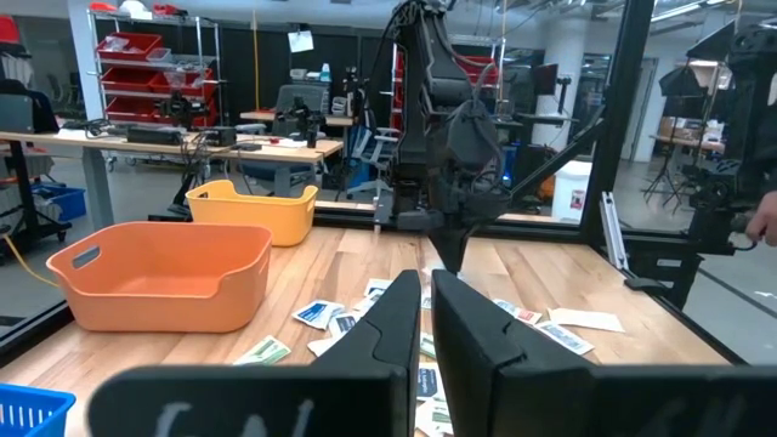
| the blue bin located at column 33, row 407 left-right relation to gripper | left |
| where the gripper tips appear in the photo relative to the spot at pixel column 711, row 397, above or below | above |
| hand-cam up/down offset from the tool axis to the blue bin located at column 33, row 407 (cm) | down by 14 |
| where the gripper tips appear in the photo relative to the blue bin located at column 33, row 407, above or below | above |
